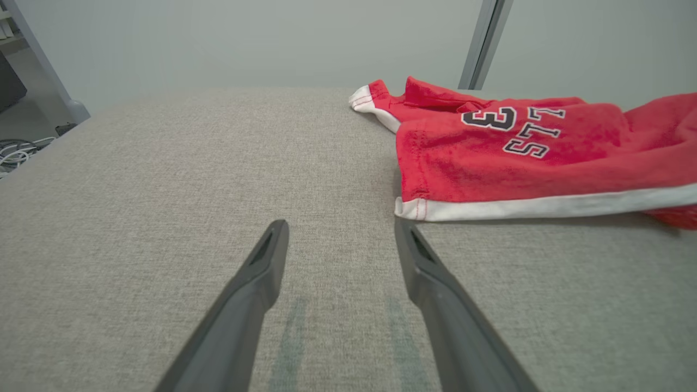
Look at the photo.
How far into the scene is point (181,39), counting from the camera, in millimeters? 551 millimeters.
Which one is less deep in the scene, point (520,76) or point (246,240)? Point (246,240).
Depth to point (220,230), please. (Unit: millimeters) 166 millimeters.
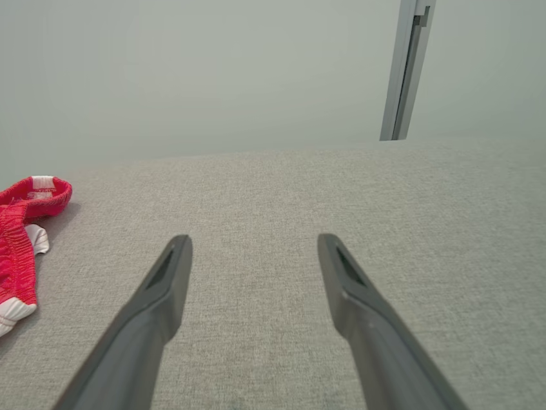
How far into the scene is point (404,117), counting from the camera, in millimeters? 717 millimeters.
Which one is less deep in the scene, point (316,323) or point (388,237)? Point (316,323).
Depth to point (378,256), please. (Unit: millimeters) 229 millimeters.
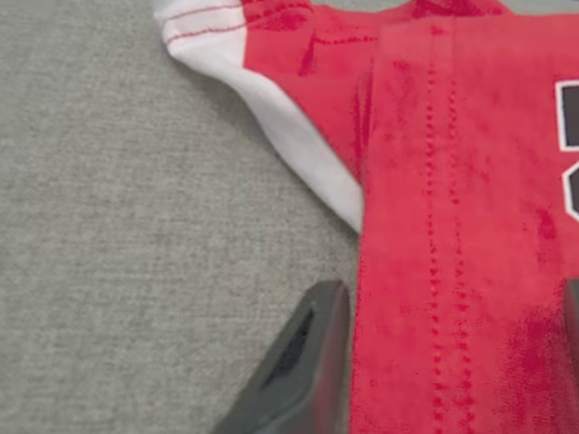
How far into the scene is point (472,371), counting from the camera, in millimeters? 99 millimeters.
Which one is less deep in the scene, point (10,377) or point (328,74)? Point (10,377).
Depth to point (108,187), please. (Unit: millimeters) 151 millimeters.
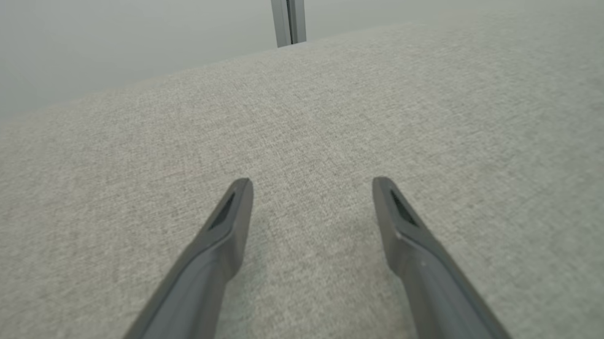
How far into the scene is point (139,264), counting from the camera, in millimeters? 113 millimeters.
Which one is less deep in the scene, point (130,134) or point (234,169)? Point (234,169).
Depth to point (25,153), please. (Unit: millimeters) 184 millimeters.
